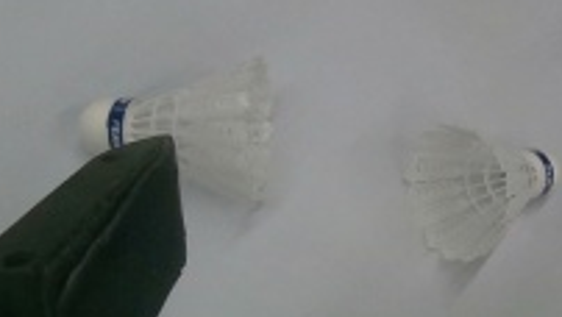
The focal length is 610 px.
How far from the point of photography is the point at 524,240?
0.991 ft

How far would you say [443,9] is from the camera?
0.35m

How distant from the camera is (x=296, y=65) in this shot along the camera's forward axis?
317 millimetres

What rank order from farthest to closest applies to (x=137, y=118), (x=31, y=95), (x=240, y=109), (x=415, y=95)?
(x=415, y=95), (x=31, y=95), (x=137, y=118), (x=240, y=109)

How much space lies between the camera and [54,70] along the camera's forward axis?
293 mm

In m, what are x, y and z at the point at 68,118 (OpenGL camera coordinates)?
(-0.094, 0.018, -0.286)

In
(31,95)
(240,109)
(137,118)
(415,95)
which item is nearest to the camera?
(240,109)

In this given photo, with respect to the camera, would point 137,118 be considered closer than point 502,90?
Yes

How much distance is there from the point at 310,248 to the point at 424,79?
118 mm

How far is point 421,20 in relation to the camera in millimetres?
344

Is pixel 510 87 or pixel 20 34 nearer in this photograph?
pixel 20 34

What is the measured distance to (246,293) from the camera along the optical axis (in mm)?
270

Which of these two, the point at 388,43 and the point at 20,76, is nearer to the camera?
the point at 20,76

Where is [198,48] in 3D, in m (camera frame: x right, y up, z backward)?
(-0.040, 0.056, -0.310)

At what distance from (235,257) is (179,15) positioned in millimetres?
128

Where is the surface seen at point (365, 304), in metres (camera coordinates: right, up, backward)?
(0.039, -0.067, -0.276)

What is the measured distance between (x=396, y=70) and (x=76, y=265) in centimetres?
27.9

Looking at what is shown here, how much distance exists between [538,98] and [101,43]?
240 mm

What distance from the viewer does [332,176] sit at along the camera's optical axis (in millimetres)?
298

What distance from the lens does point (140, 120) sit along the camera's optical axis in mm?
258

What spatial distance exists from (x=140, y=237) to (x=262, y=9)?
26.2 cm

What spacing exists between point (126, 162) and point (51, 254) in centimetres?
2.1

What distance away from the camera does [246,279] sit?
0.893ft
